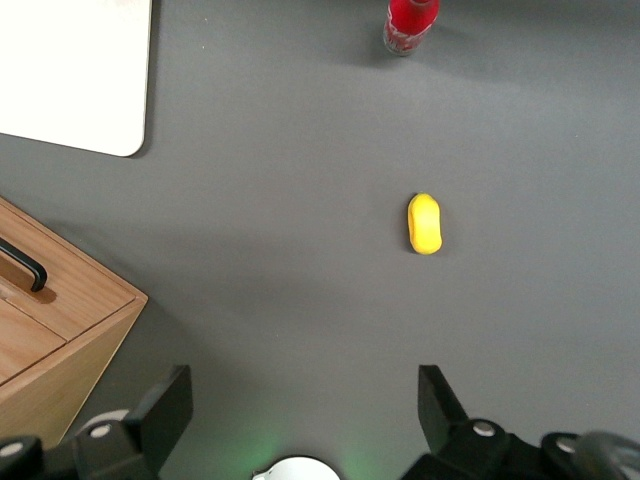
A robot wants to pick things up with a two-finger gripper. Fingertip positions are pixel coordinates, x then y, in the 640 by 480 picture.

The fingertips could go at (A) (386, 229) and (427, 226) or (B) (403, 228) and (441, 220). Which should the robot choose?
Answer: B

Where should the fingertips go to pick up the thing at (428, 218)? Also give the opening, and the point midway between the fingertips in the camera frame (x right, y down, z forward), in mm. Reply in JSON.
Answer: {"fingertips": [[401, 224], [442, 221]], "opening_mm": 58, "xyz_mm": [138, -25, 546]}

